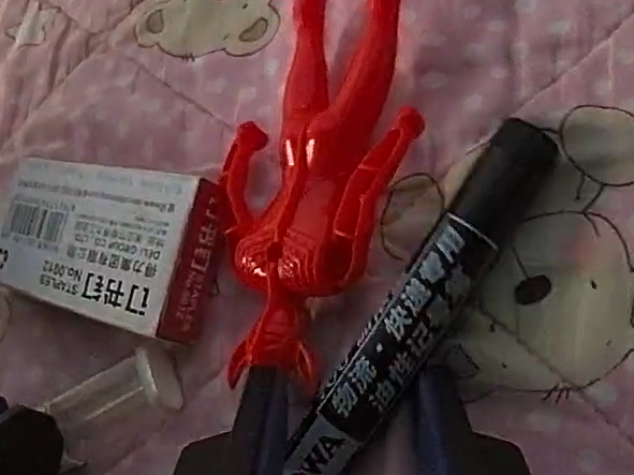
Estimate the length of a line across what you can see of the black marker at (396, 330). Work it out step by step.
Physical span ≈ 1.4 cm
Edges: (375, 316), (434, 356)
Span in pixels = √((434 − 375)² + (356 − 316)²) = 71 px
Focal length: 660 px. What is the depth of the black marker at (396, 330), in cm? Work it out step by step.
Distance = focal length × physical span ÷ span in pixels = 660 × 1.4 ÷ 71 = 13.0 cm
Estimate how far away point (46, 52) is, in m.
0.211
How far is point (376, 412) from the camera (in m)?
0.119
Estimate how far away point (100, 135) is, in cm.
18.3
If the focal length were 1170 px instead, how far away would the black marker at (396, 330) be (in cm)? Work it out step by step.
Distance = focal length × physical span ÷ span in pixels = 1170 × 1.4 ÷ 71 = 23.1 cm
